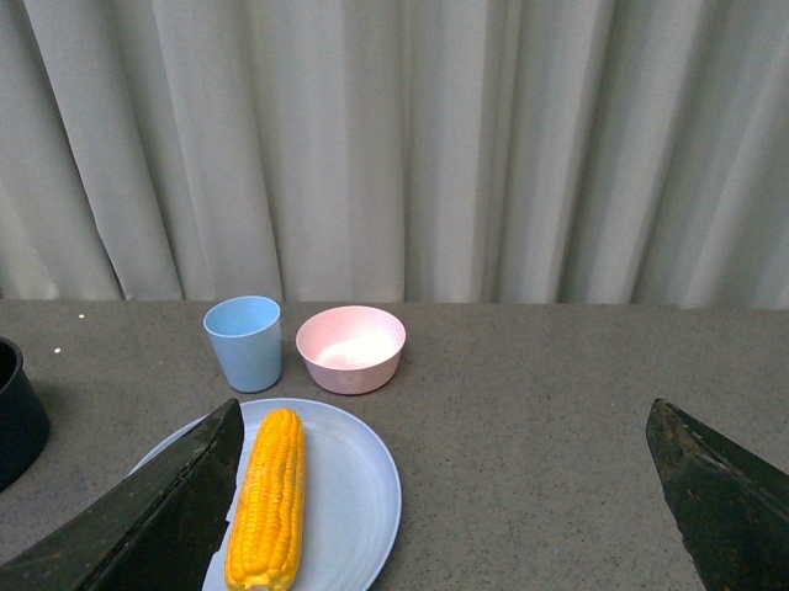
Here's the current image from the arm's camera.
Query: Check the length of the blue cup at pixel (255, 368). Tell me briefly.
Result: About 10.3 centimetres, I think.
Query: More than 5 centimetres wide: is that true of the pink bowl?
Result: Yes.
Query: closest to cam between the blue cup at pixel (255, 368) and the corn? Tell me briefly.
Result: The corn is closer to the camera.
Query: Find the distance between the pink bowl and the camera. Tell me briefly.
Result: Maybe 59.0 centimetres.
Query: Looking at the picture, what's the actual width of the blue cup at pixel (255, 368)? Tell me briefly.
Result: roughly 6.7 centimetres
